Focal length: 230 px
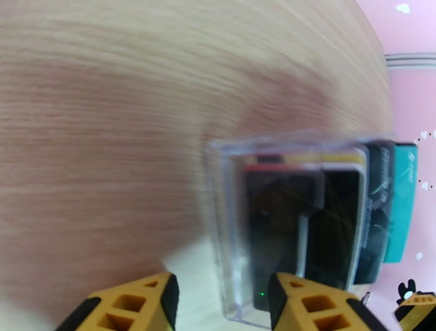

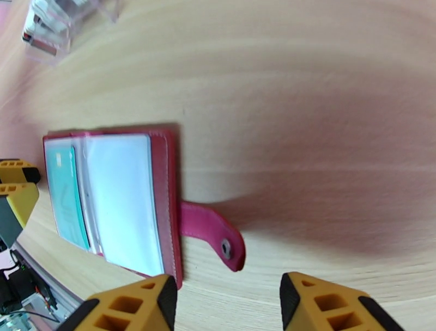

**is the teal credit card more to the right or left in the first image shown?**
Right.

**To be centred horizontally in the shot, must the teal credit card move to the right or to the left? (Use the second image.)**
Right.

